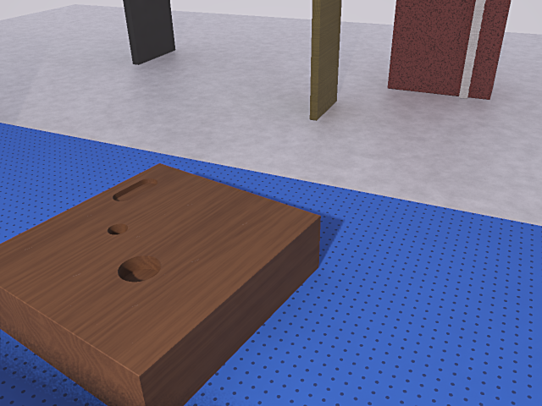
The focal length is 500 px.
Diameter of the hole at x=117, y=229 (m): 0.017
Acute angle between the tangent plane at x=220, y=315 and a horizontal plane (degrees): 90
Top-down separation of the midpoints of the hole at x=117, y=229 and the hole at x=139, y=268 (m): 0.064
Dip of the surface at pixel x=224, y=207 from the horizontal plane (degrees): 0
